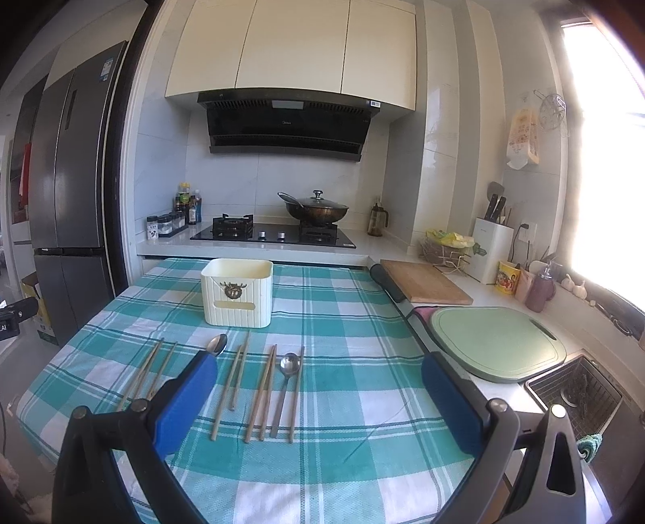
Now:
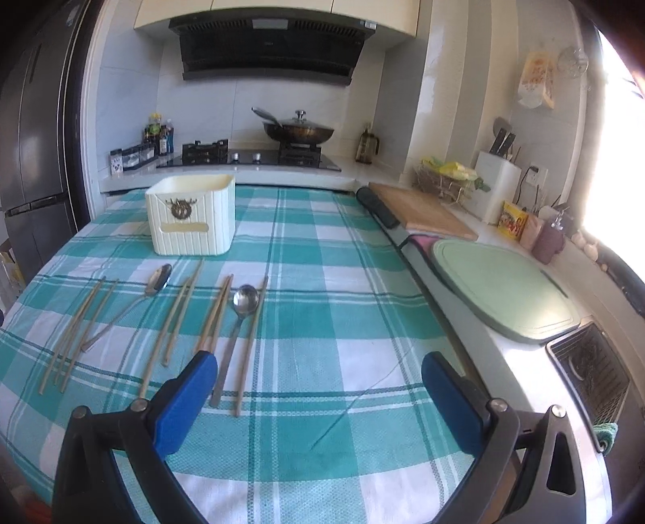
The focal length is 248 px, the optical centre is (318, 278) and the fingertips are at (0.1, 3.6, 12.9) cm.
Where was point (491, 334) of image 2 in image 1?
[475, 380]
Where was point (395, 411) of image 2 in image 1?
[402, 437]
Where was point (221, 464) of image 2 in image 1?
[280, 474]
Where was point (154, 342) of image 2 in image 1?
[220, 394]
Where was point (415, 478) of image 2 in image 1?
[418, 481]
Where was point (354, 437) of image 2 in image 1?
[373, 454]
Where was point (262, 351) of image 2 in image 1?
[305, 400]
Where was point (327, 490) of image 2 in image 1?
[355, 488]
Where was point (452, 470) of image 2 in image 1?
[446, 476]
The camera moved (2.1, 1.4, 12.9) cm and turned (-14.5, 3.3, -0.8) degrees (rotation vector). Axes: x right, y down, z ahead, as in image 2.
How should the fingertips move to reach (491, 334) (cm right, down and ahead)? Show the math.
Same point in image 1: (475, 380)
Lens distortion: too large to triangulate
Depth by eye ≈ 25.9 cm
Right of the camera ≈ 22.4 cm
Down from the camera ≈ 7.3 cm
From the fingertips = (right, down, depth) − fingertips = (22.4, 7.3, 25.9) − (0.1, 3.6, 12.9) = (22.3, 3.7, 13.0) cm
Is that point where the fingertips would close? no
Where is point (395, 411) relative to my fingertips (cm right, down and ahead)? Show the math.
Same point in image 1: (402, 437)
Lens distortion: too large to triangulate
Depth by eye ≈ 23.5 cm
Right of the camera ≈ 8.5 cm
Down from the camera ≈ 14.6 cm
From the fingertips = (right, down, depth) − fingertips = (8.5, 14.6, 23.5) − (0.1, 3.6, 12.9) = (8.4, 11.0, 10.6) cm
Is that point where the fingertips would close? no
